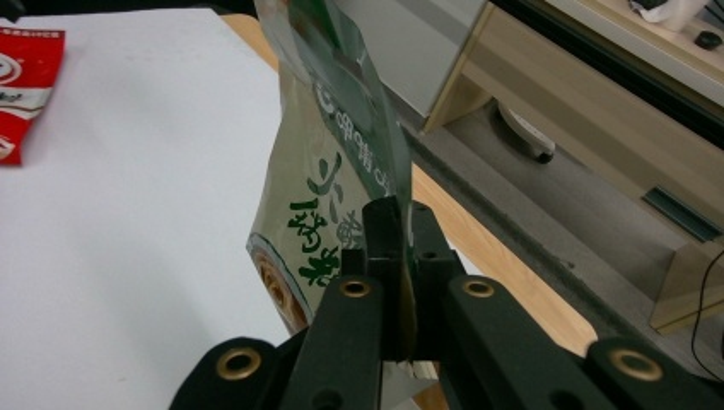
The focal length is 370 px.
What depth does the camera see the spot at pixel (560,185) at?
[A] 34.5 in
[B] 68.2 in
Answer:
[B] 68.2 in
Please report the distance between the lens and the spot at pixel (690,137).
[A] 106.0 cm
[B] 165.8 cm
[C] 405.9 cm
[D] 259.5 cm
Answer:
[A] 106.0 cm
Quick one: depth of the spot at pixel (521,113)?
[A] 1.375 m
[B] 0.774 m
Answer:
[A] 1.375 m
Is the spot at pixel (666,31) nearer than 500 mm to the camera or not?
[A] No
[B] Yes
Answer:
[A] No
